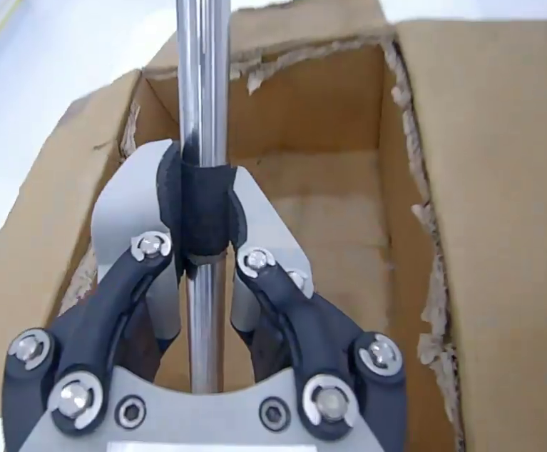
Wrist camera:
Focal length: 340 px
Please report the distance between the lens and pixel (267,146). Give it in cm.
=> 40.6 centimetres
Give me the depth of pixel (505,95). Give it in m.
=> 0.223 metres
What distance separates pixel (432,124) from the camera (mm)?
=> 221 millimetres
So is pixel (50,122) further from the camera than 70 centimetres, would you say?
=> yes
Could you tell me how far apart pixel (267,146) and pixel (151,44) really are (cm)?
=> 39.6 centimetres
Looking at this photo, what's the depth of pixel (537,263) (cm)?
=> 18.1 centimetres
